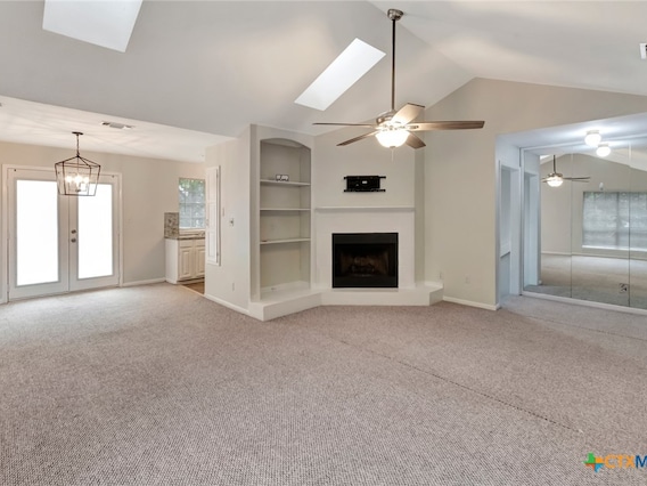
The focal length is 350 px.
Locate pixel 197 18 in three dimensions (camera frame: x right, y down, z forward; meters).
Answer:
(-1.13, -2.00, 3.11)

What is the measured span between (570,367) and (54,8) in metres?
5.50

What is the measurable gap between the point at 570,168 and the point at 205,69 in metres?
6.23

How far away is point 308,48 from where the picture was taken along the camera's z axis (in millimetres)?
3847

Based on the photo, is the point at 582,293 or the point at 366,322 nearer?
the point at 366,322

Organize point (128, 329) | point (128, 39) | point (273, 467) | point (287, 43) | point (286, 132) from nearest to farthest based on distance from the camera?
point (273, 467)
point (128, 39)
point (287, 43)
point (128, 329)
point (286, 132)

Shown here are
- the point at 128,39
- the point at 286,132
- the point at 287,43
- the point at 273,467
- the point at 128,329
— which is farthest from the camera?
the point at 286,132

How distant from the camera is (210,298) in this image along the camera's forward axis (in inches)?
238

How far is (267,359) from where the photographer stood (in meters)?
3.57

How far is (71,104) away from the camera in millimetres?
3689

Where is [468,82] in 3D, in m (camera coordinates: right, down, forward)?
(2.25, -2.48, 5.48)

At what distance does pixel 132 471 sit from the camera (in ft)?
6.52

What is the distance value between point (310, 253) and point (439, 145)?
2.81 metres

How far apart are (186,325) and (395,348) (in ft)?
9.00

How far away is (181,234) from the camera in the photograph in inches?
310

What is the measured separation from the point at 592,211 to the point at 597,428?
4.75 m

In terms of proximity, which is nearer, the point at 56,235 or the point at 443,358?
the point at 443,358

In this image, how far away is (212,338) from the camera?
4.19 m

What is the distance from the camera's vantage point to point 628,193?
5.54 m

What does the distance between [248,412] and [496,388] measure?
2.06m

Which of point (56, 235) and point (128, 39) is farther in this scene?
point (56, 235)

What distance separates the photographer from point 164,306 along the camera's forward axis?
5.63 meters

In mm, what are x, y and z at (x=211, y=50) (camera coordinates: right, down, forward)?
(-1140, -1948, 3534)
